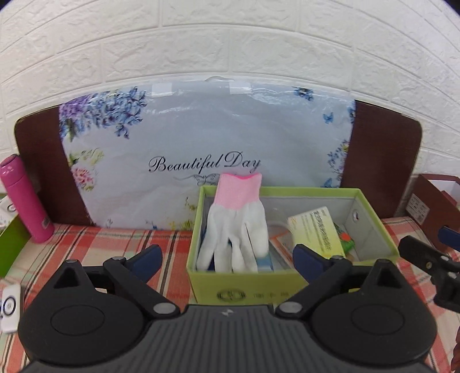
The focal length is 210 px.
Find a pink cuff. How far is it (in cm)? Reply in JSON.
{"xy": [238, 192], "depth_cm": 31.2}
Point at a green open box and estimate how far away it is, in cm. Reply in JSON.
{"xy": [371, 212], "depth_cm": 28.8}
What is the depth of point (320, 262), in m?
0.103
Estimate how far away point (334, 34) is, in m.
0.231
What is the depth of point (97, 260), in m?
0.311
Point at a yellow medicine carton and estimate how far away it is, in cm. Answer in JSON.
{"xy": [315, 231], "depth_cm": 29.2}
